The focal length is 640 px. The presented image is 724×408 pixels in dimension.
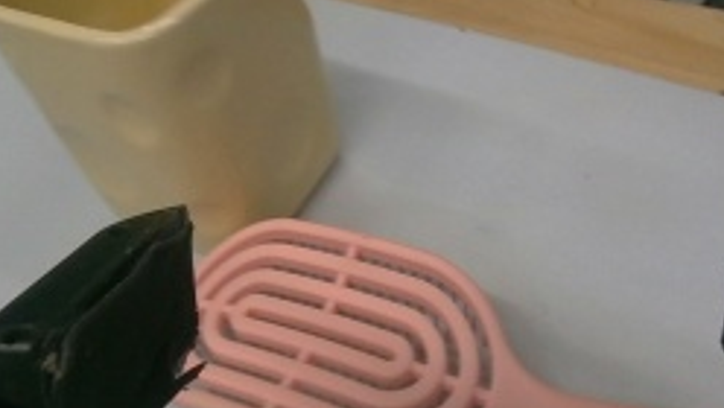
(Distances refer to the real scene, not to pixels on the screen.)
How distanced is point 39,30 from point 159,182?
0.06 m

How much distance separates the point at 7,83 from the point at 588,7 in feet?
1.11

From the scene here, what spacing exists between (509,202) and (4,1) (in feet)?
0.63

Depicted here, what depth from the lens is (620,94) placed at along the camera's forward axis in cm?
28.9

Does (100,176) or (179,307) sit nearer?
(179,307)

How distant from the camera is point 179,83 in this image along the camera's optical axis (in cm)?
18.8

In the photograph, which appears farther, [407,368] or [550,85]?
[550,85]

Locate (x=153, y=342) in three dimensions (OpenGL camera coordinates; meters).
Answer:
(-0.026, -0.017, -0.080)

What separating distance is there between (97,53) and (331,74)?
0.538 ft

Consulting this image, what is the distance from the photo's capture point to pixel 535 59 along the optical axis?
12.35 inches

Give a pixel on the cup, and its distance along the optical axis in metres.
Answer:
(167,48), 0.180 metres

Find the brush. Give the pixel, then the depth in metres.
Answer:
(363, 339), 0.193 metres

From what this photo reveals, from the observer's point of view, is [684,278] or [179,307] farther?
[684,278]

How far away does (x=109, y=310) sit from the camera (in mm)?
70

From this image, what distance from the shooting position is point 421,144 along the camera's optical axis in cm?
28.7

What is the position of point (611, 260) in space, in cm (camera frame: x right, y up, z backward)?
(9.3, -2.1, -23.2)

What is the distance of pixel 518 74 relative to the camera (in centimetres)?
30.9

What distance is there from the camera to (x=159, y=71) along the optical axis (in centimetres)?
18.3

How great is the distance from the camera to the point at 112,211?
29.0 centimetres
